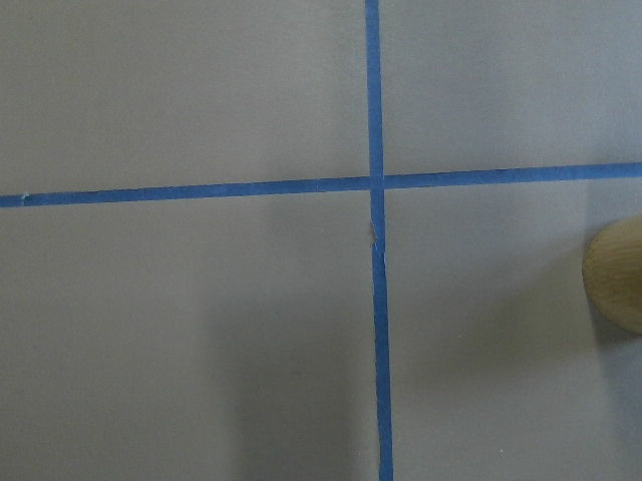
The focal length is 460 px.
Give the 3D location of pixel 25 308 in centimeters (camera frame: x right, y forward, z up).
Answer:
(-23.9, 37.2, -5.6)

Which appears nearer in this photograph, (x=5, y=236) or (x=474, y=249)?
(x=474, y=249)

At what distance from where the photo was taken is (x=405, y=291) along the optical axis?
1.103 feet

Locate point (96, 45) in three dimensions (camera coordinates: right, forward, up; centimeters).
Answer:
(-18.4, 37.9, 15.9)

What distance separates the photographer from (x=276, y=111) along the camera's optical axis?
0.356m

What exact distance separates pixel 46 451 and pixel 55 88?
0.292 metres

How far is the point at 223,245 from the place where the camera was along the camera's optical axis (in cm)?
35.5

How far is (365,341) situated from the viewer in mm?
338

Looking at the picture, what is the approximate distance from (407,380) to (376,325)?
0.045 metres

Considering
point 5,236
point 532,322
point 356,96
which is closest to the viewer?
point 532,322

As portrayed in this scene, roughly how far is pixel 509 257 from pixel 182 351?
25.2cm

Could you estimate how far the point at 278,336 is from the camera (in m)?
0.346

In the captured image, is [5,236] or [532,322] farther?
[5,236]

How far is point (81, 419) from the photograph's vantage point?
1.184ft

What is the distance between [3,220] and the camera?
380 millimetres

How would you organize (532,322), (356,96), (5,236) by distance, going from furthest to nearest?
1. (5,236)
2. (356,96)
3. (532,322)

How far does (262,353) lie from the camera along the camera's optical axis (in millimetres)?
347

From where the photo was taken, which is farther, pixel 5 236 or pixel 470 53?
pixel 5 236

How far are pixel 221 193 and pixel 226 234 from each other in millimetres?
32

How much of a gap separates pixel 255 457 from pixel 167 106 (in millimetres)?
278

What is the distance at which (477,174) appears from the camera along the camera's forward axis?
0.335m

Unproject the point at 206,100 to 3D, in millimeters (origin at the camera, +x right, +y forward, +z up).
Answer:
(-91, 364, 109)

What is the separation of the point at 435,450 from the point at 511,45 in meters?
0.296
